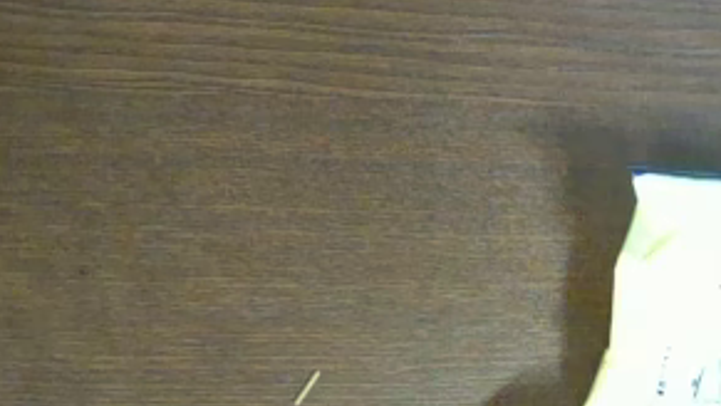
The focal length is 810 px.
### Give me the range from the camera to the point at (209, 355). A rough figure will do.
12 in.

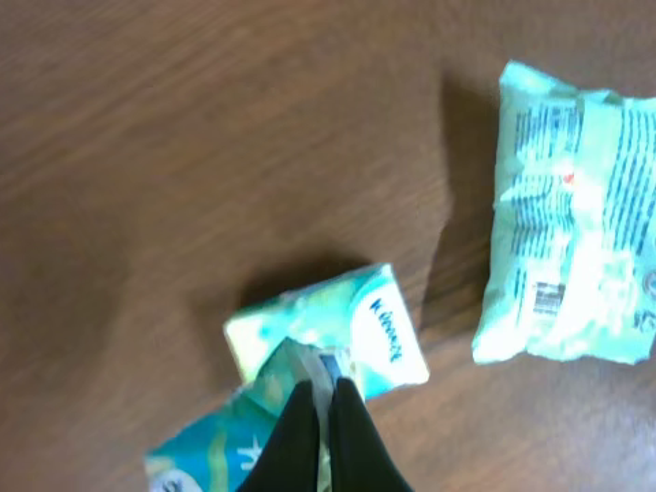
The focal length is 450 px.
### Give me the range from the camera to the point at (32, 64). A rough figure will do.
8 in.

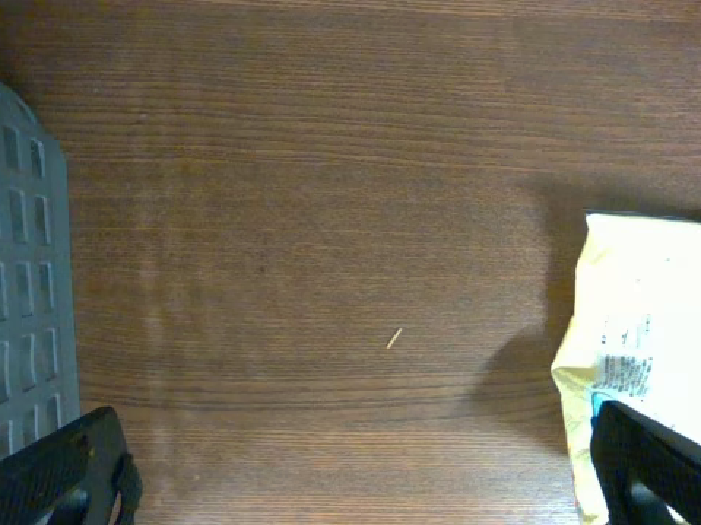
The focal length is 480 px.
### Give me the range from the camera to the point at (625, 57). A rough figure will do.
13 in.

